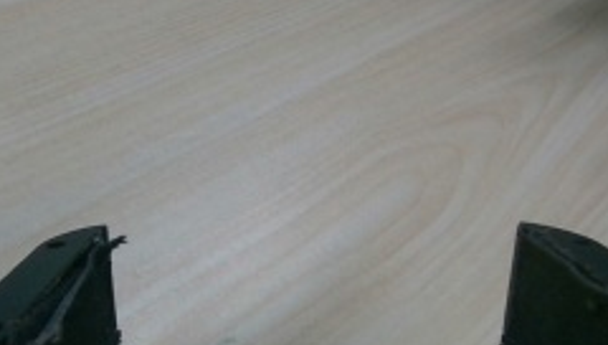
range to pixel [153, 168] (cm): 16
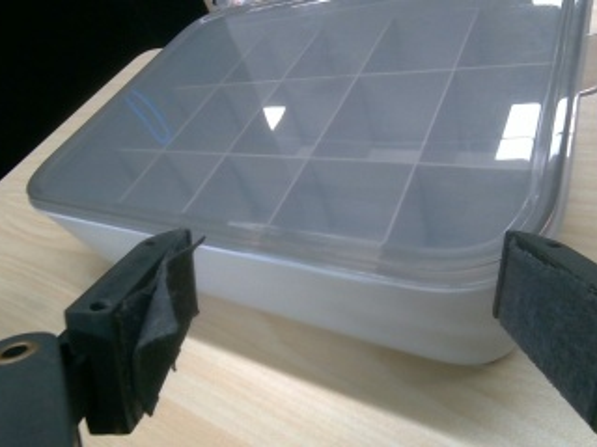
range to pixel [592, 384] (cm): 7
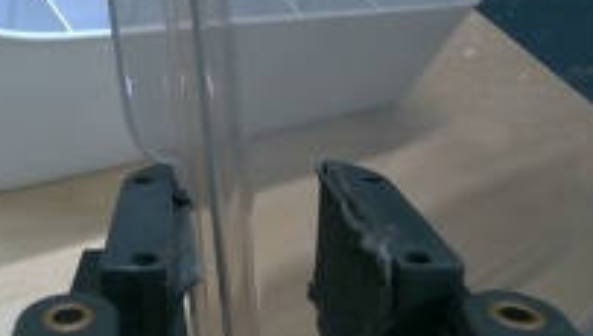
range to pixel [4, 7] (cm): 25
